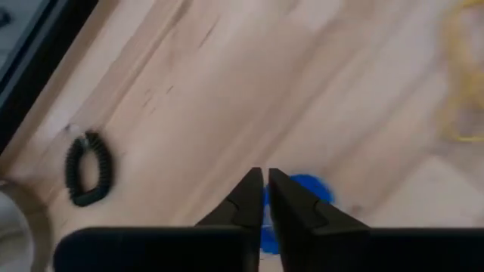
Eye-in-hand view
<question>Should the TCP slide left or right to align with the black coil seen at column 83, row 199?</question>
<answer>The black coil seen at column 83, row 199? left.</answer>
<question>How far ahead of your fingertips is the black coil seen at column 83, row 199, counting only the way the gripper faces? Roughly is fine.</question>
<answer>That'd be 57 millimeters.</answer>
